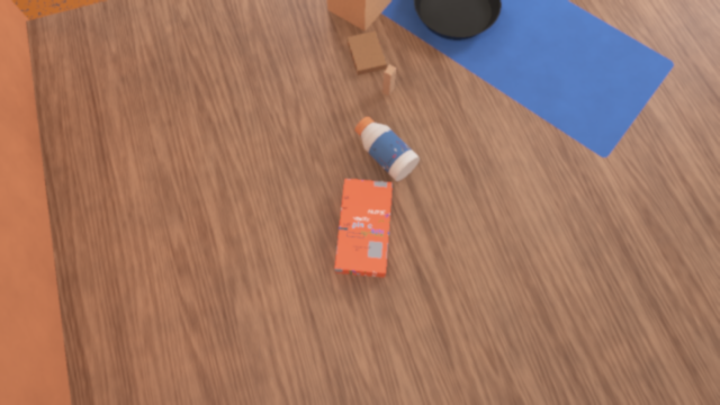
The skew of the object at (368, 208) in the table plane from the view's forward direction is 6°.
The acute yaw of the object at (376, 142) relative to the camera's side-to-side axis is 48°.
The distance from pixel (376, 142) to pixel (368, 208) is 9.7 centimetres.
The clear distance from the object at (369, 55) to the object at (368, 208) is 19.4 centimetres.
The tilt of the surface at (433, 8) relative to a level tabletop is 0°.
